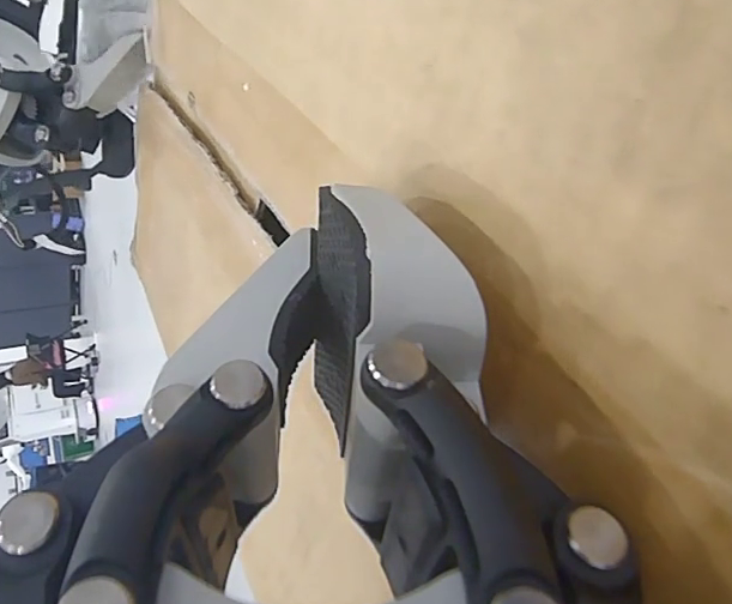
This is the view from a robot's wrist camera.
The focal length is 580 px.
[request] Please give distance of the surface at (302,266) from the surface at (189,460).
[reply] 4.8 centimeters
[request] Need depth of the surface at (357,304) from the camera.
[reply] 10.3 centimeters
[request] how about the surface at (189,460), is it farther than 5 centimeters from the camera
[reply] Yes
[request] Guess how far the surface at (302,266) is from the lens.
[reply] 11.5 centimeters
